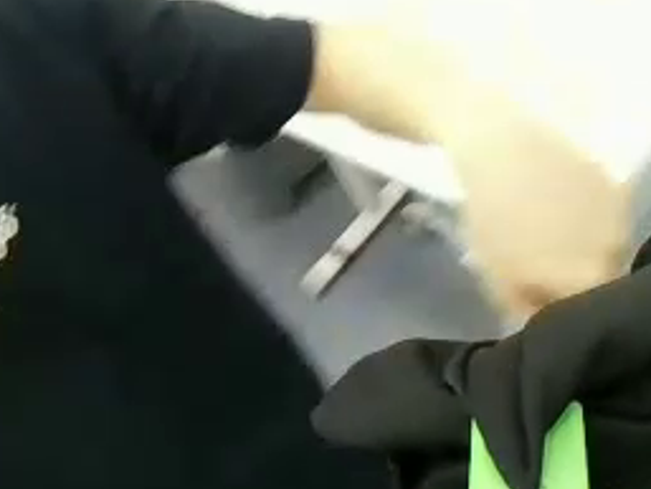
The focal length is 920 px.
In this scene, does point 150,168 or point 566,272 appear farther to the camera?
point 150,168

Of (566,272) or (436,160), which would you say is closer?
(566,272)

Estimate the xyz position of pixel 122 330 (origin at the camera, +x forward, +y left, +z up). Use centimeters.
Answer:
(59.3, 13.4, -5.7)

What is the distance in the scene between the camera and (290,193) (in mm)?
2413

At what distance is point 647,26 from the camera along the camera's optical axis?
0.955 meters

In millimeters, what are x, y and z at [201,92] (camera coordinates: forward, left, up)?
(590, 82, 97)

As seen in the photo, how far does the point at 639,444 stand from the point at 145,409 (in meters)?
0.509

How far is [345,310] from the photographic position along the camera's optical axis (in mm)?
2115

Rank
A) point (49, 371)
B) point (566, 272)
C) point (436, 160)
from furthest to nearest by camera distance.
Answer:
point (436, 160) > point (49, 371) > point (566, 272)

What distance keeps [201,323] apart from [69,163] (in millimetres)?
152

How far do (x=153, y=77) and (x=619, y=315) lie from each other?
1.605 feet

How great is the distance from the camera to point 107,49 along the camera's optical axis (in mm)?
572

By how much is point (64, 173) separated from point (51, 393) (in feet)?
0.451

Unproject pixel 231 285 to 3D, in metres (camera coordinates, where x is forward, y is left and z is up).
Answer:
(0.673, 0.069, -0.030)

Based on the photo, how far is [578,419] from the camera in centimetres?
12.3

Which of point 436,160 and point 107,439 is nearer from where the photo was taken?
point 107,439

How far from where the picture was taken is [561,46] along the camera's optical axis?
1.005m

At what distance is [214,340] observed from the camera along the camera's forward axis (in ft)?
2.139

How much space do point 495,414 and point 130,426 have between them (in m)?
0.513

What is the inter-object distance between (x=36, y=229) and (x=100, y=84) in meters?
0.100

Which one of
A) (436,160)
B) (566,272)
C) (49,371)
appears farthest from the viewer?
(436,160)

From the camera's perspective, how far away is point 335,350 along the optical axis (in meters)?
2.053

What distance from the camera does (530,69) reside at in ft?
3.291
